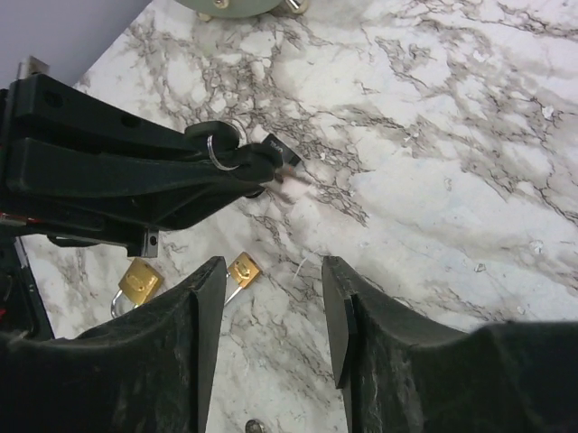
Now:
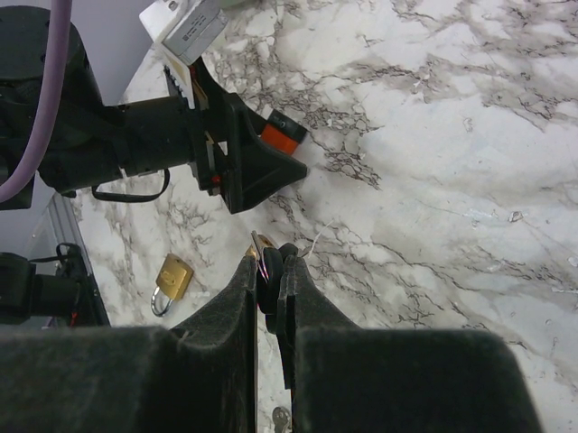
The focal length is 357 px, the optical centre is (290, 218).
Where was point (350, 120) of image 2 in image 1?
[343, 158]
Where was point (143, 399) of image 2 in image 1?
on the gripper
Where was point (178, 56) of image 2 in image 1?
moved
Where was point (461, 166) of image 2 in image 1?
[439, 218]
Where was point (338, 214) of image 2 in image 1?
[325, 243]
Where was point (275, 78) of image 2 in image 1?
[270, 100]
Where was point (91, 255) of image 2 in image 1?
[28, 246]
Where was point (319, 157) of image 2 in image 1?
[310, 186]
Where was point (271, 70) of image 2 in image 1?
[265, 92]
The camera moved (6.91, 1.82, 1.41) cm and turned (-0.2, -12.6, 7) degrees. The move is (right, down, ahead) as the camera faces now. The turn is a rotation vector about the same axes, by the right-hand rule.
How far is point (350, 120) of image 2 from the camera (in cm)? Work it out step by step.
Same point in image 1: (343, 158)
Lens distortion: small
Corrected for the turn = (343, 158) rotated by (0.2, 12.6, -7) degrees = (419, 142)
Disparity in x = 419 − 350 = 69 px
Pixels from centre = 419 − 290 = 129 px
Depth = (focal length × move right − pixels from centre × move ahead) ÷ disparity = (357 × 6.91 − 129 × 1.41) ÷ 69 = (2466.87 − 181.89) ÷ 69 = 2284.98 ÷ 69 = 33.1 cm
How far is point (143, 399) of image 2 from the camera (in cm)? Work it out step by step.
Same point in image 1: it moves with the camera, so can't triangulate
Depth ≈ 3.0 cm
